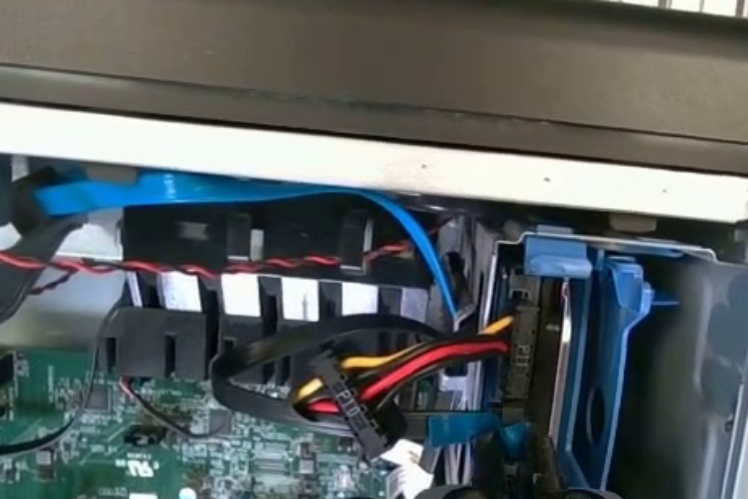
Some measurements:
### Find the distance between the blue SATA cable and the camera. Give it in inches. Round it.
6 inches

